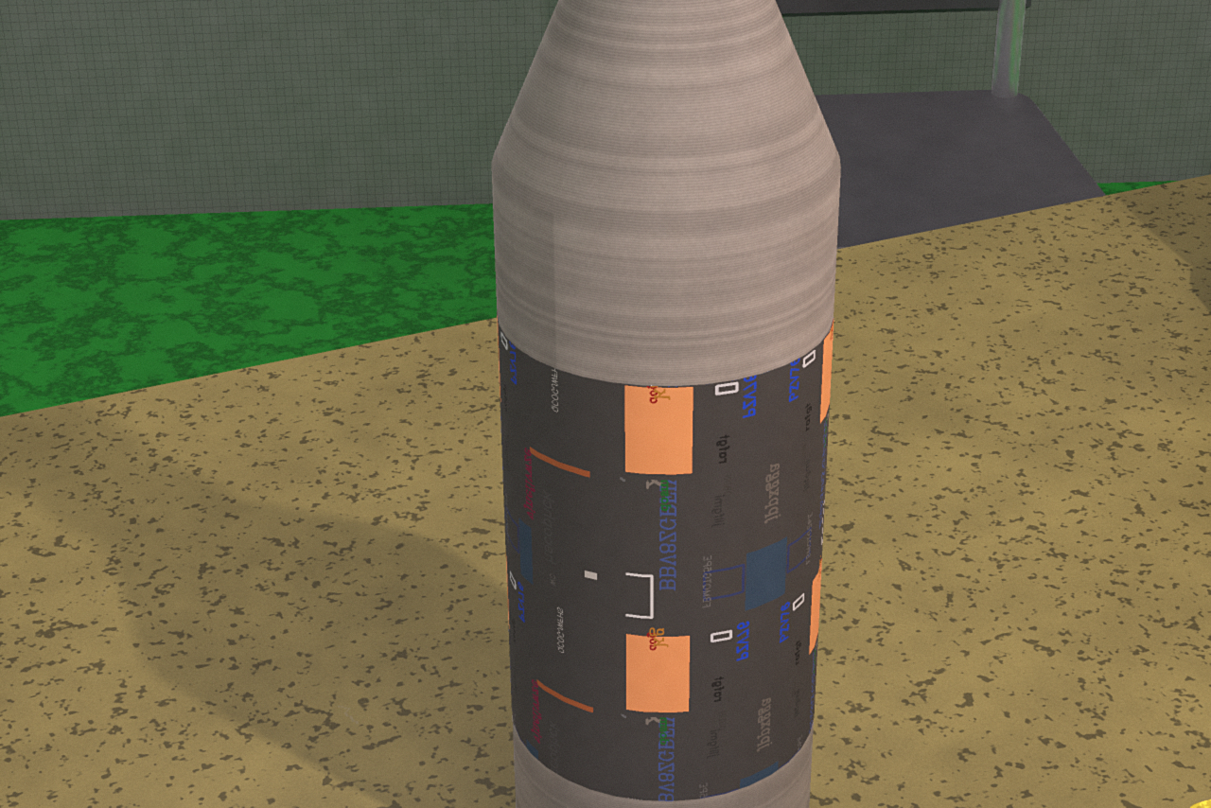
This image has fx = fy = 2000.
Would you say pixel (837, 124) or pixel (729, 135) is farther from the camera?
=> pixel (837, 124)
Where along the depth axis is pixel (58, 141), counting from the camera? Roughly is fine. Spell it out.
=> ten feet
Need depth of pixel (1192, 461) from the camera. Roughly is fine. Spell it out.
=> two feet
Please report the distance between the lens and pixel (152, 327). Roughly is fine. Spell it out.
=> nine feet
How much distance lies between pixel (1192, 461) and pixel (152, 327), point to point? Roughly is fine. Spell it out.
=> seven feet
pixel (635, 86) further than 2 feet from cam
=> no
